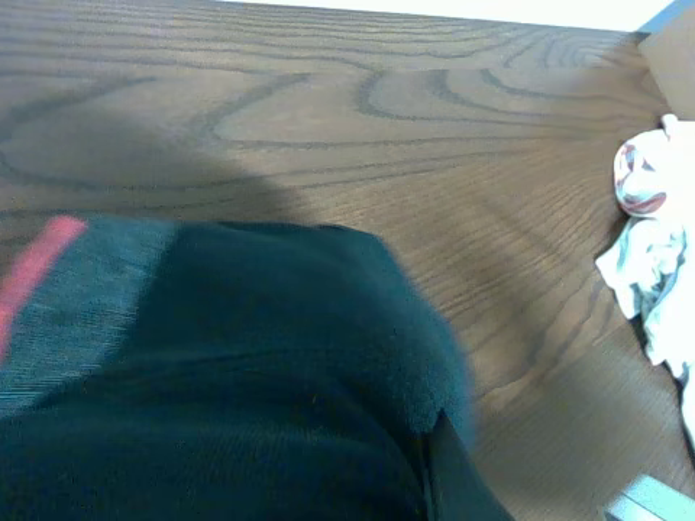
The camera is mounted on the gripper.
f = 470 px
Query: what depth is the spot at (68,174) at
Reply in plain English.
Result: The estimated depth of the spot at (68,174) from the camera is 25.8 centimeters.
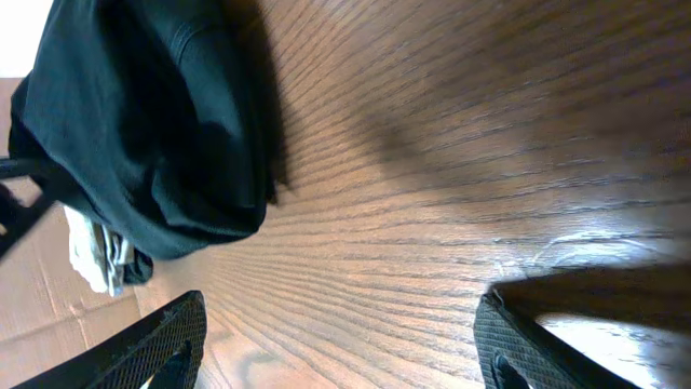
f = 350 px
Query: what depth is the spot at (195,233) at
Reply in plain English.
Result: The estimated depth of the spot at (195,233) from the camera is 15.4 centimeters.
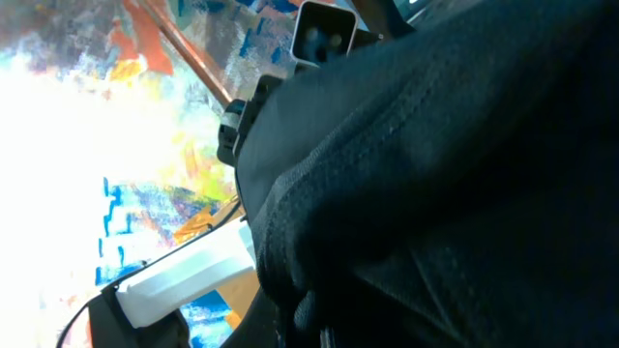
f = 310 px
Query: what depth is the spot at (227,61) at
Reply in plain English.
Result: The estimated depth of the spot at (227,61) from the camera is 104.6 centimeters.
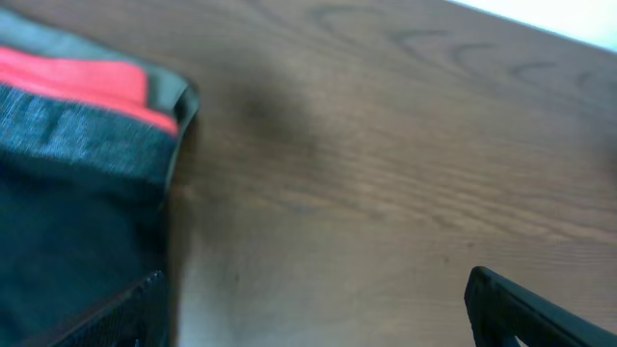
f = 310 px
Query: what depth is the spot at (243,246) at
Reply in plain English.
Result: The estimated depth of the spot at (243,246) from the camera is 28.6 centimeters.
